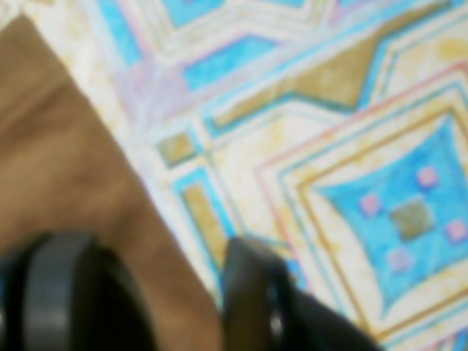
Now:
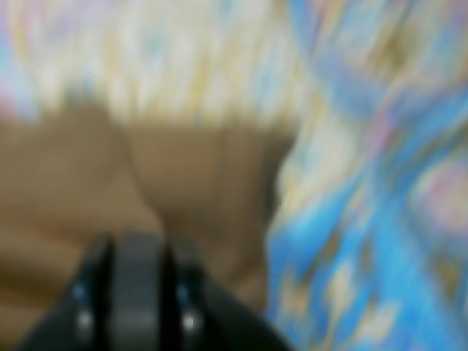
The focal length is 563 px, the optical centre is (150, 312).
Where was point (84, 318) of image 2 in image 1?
on the gripper
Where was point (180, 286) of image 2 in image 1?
on the gripper
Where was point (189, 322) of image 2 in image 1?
on the gripper
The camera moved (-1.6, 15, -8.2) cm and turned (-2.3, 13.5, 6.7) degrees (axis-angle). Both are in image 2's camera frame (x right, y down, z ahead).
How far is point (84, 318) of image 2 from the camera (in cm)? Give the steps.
Same point in image 1: it moves with the camera, so can't triangulate
Estimated depth ≈ 9.0 cm
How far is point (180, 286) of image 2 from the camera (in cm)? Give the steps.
Same point in image 1: it moves with the camera, so can't triangulate
Estimated depth ≈ 10.0 cm
